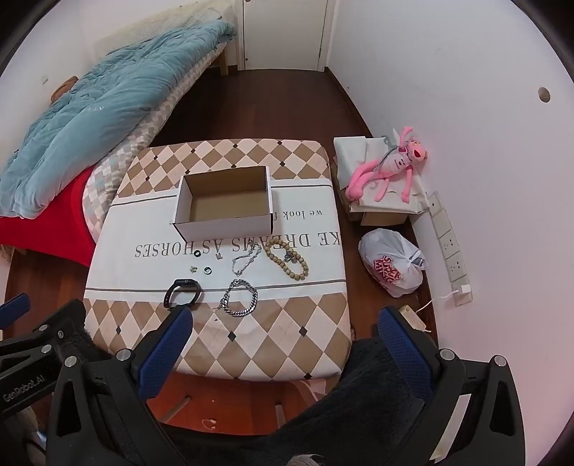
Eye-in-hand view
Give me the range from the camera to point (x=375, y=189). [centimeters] 84.8
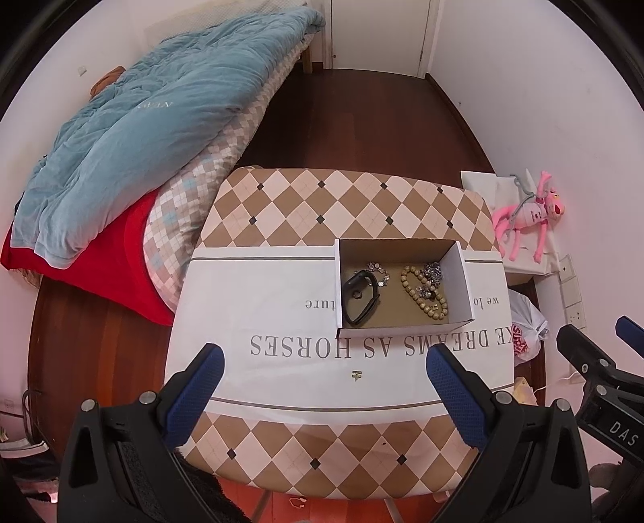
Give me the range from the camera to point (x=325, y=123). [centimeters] 125.4
